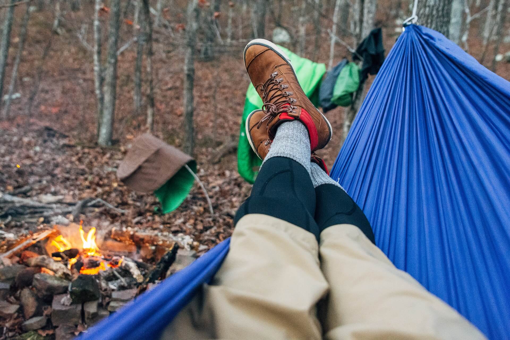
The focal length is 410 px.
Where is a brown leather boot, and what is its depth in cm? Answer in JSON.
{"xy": [283, 93], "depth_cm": 92.0}
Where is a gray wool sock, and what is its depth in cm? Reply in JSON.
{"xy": [292, 144], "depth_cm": 76.3}
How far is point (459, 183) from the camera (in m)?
0.687
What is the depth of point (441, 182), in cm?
70.6
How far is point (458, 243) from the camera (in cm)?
63.5
